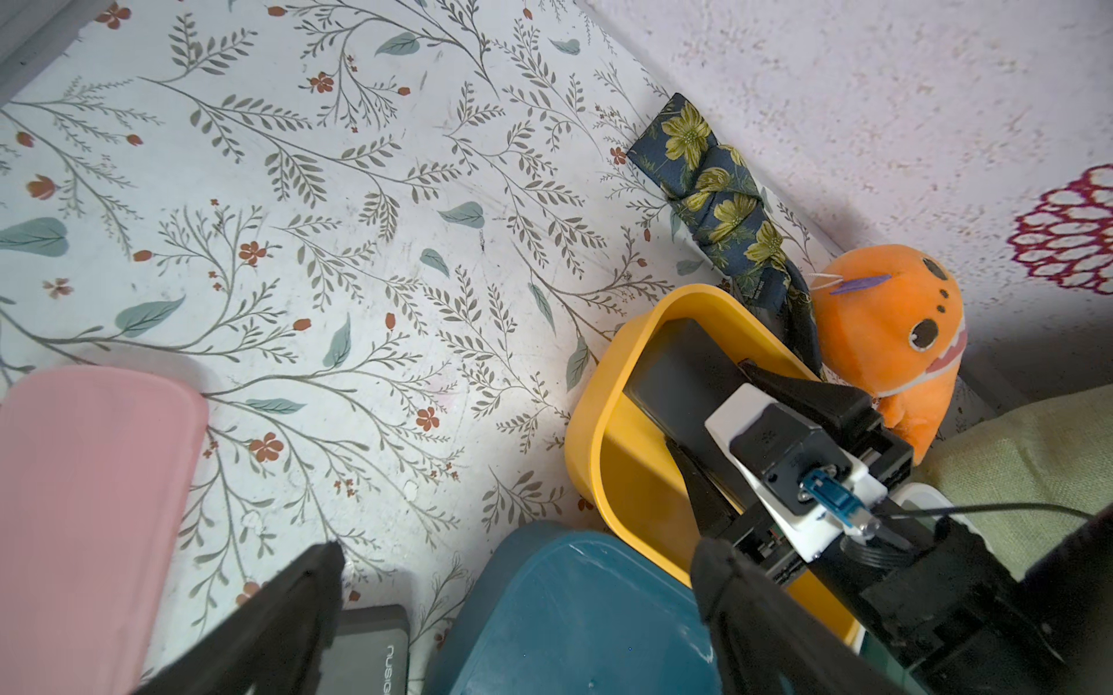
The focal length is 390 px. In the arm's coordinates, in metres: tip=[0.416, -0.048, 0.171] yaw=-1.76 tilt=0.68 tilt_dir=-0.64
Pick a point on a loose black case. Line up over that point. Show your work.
Loose black case: pixel (373, 649)
Going straight down, the gripper lands at: (445, 462)
Offset right in the picture ≈ -0.038 m
Offset up in the picture ≈ -0.084 m
Picture right, in the arm's axes = (cos(yaw), sin(yaw)) = (cos(-1.76), sin(-1.76)) = (-0.188, -0.982)
Picture up, in the arm's axes = (-sin(yaw), cos(yaw)) = (0.982, -0.188)
Move = offset right × picture right + offset up × picture up = -0.038 × (-0.188, -0.982) + (-0.084) × (0.982, -0.188) = (-0.075, 0.053) m
Goal = tip + move = (0.416, -0.048) + (-0.075, 0.053) = (0.341, 0.005) m
Distance to move = √((-0.075)² + 0.053²) = 0.092 m
Lined up before the move (within 0.02 m)? 0.092 ≥ 0.02, so no
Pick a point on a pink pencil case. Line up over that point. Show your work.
Pink pencil case: pixel (90, 511)
Going straight down, the gripper lands at: (445, 462)
Offset right in the picture ≈ -0.165 m
Offset up in the picture ≈ -0.010 m
Picture right, in the arm's axes = (cos(yaw), sin(yaw)) = (cos(-1.76), sin(-1.76)) = (-0.188, -0.982)
Picture up, in the arm's axes = (-sin(yaw), cos(yaw)) = (0.982, -0.188)
Move = offset right × picture right + offset up × picture up = -0.165 × (-0.188, -0.982) + (-0.010) × (0.982, -0.188) = (0.021, 0.164) m
Goal = tip + move = (0.416, -0.048) + (0.021, 0.164) = (0.437, 0.116) m
Distance to move = √(0.021² + 0.164²) = 0.165 m
Lined up before the move (within 0.02 m)? 0.165 ≥ 0.02, so no
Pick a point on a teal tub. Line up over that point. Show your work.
Teal tub: pixel (573, 619)
Going straight down, the gripper lands at: (445, 462)
Offset right in the picture ≈ 0.085 m
Offset up in the picture ≈ -0.100 m
Picture right, in the arm's axes = (cos(yaw), sin(yaw)) = (cos(-1.76), sin(-1.76)) = (-0.188, -0.982)
Picture up, in the arm's axes = (-sin(yaw), cos(yaw)) = (0.982, -0.188)
Move = offset right × picture right + offset up × picture up = 0.085 × (-0.188, -0.982) + (-0.100) × (0.982, -0.188) = (-0.114, -0.065) m
Goal = tip + move = (0.416, -0.048) + (-0.114, -0.065) = (0.302, -0.113) m
Distance to move = √((-0.114)² + (-0.065)²) = 0.131 m
Lined up before the move (within 0.02 m)? 0.131 ≥ 0.02, so no
